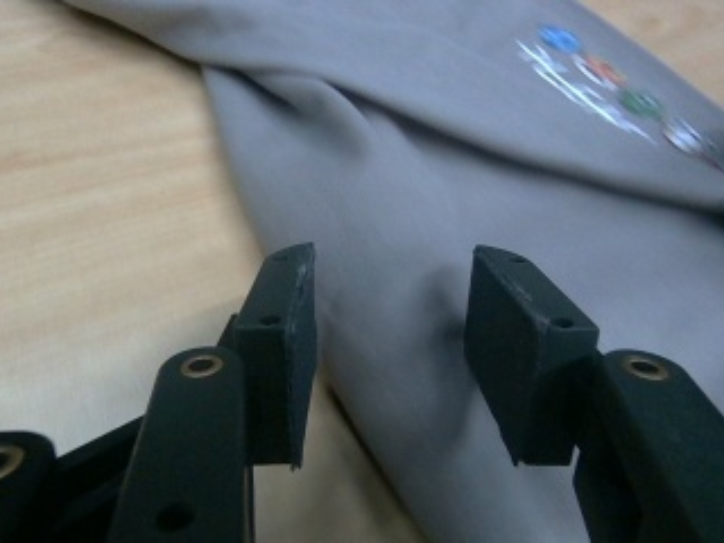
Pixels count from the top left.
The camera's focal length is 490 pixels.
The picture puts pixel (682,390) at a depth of 2.6 inches.
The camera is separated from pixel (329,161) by 5.8 inches.
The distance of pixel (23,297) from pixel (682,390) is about 5.6 inches.
